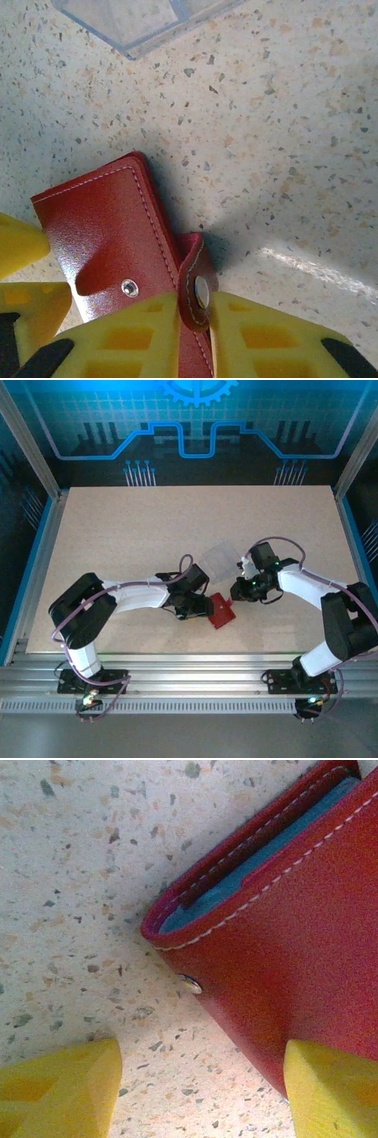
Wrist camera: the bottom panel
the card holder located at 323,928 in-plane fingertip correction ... right by 2.9 centimetres / up by 3.9 centimetres
